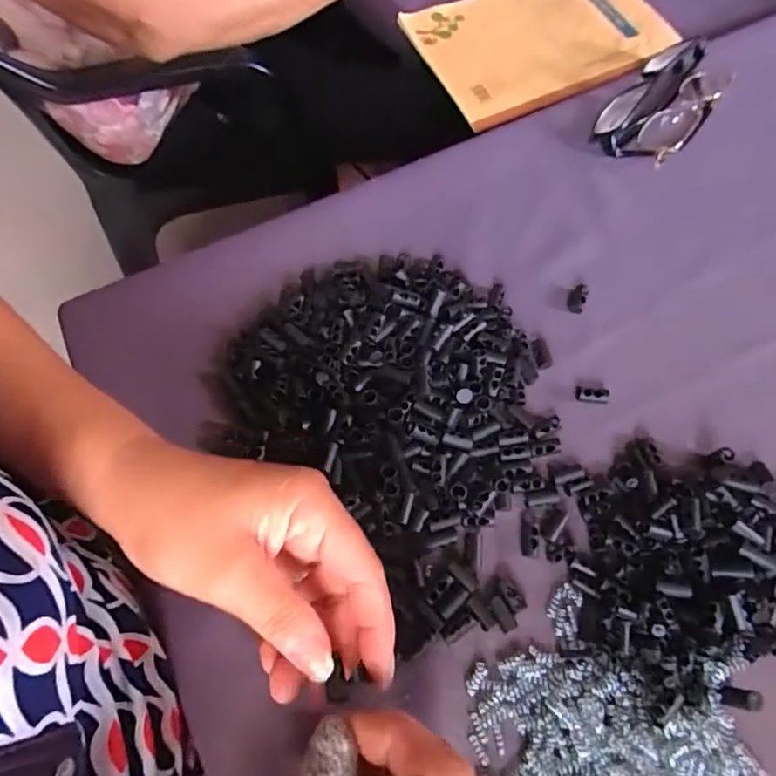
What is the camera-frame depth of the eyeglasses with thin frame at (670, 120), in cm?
41.7
